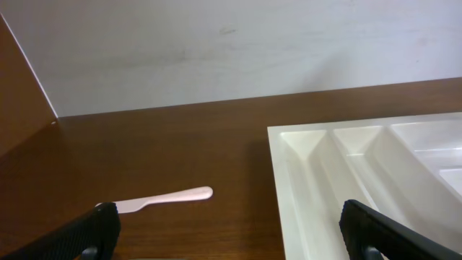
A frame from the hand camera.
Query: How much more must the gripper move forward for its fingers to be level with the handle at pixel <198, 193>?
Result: 187 millimetres in the pointing direction.
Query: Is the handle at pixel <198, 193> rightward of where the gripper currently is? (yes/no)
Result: no
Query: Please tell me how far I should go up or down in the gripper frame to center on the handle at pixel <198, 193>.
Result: It's 154 millimetres down in the gripper's frame.
